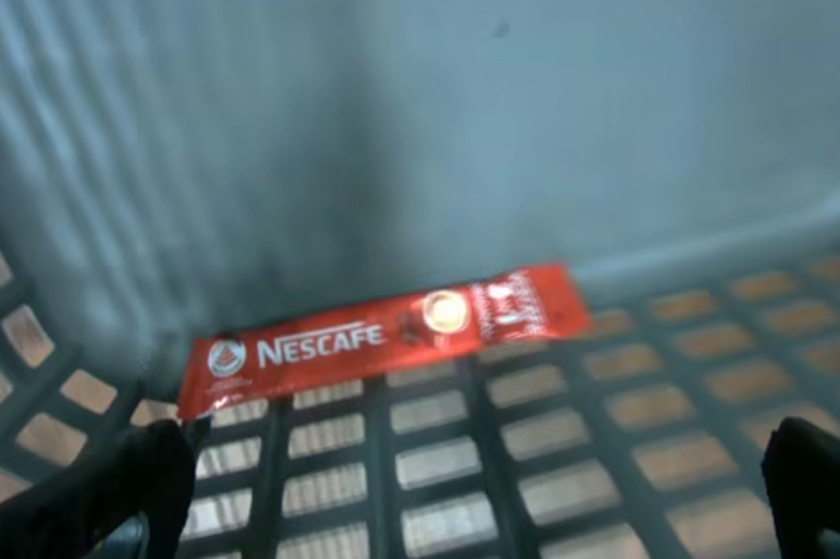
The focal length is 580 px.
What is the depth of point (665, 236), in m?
0.242
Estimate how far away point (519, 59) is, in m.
0.210
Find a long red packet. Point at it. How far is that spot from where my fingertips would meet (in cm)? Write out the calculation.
Where the fingertips would meet: pixel (475, 451), depth ≈ 9.5 cm
Long red packet: pixel (360, 342), depth ≈ 21.9 cm
Forward = object depth - fingertip depth = 21.9 - 9.5 = 12.4 cm
Right of the fingertips ≈ -4.5 cm
Down from the fingertips ≈ 0.2 cm
Straight-line distance = √(forward² + right² + down²) = √(12.4² + (-4.5)² + 0.2²) = 13.2 cm
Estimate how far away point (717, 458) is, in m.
0.170
